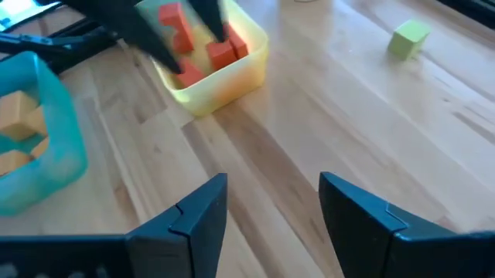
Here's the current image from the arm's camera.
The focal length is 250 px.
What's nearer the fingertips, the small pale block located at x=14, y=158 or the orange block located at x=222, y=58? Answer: orange block
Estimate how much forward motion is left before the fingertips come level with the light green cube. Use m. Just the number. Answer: 0.23
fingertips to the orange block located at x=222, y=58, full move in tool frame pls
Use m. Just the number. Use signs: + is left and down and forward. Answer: [+0.05, -0.04, +0.25]
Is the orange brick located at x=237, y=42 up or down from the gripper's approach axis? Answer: up
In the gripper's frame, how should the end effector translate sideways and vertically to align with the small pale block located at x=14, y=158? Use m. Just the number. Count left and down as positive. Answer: [+0.29, +0.07]
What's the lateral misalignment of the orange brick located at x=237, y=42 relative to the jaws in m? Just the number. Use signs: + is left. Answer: +0.03
